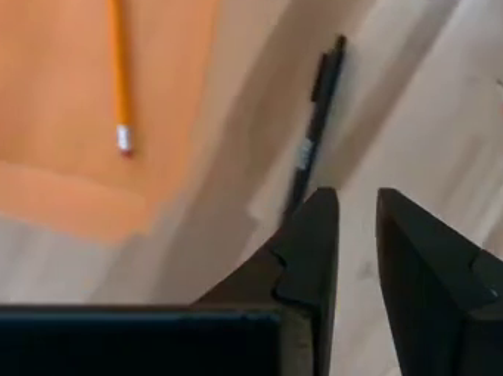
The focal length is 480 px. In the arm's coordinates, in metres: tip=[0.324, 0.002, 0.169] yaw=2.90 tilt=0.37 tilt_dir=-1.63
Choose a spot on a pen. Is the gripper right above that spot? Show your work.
Pen: at (317, 126)
Spot straight below the gripper: (358, 164)
Gap right in the picture ~ -0.024 m
Gap up in the picture ~ 0.024 m
Picture right, in the arm's axes = (cos(yaw), sin(yaw)) = (cos(2.90), sin(2.90)) = (-0.971, 0.239)
Picture up, in the arm's axes = (-sin(yaw), cos(yaw)) = (-0.239, -0.971)
Move = gap right * picture right + gap up * picture up = -0.024 * (-0.971, 0.239) + 0.024 * (-0.239, -0.971) = (0.018, -0.029) m
New position = tip + move = (0.324, 0.002) + (0.018, -0.029) = (0.342, -0.027) m
Distance to move = sqrt(0.018**2 + (-0.029)**2) = 0.034 m
Lined up (within 0.02 m)? 0.034 >= 0.02, so no
